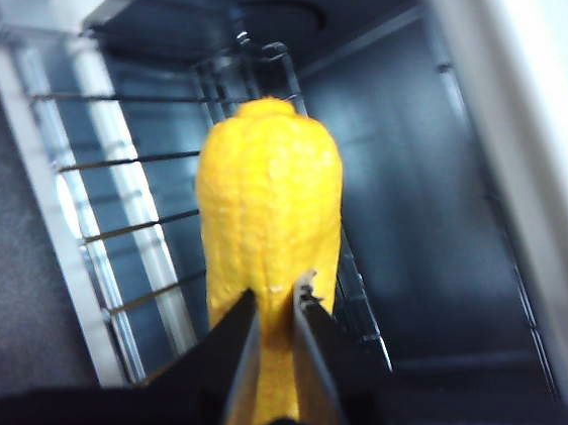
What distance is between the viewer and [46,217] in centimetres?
18.7

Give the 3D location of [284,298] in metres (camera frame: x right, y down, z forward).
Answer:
(0.000, 0.024, 0.125)

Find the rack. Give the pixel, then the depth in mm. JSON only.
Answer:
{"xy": [128, 227], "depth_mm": 206}

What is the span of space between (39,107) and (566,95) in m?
0.188

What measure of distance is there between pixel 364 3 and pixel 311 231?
0.214 m

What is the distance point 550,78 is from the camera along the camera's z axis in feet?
0.377

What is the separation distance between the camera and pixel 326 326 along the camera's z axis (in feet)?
0.349

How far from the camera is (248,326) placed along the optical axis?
0.345 ft

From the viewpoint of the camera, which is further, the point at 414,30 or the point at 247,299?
the point at 414,30

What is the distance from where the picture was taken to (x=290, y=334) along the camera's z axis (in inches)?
5.05

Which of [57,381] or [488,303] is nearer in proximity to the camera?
[57,381]

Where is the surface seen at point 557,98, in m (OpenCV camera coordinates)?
(0.068, -0.028, 0.115)

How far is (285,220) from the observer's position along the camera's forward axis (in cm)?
11.8

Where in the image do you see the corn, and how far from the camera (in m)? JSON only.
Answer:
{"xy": [267, 206], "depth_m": 0.116}

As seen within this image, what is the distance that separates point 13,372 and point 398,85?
0.931ft

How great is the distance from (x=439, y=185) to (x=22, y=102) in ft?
0.839

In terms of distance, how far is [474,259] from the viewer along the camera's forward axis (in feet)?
1.033

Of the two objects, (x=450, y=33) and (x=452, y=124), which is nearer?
(x=450, y=33)

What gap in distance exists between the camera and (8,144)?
0.666 ft
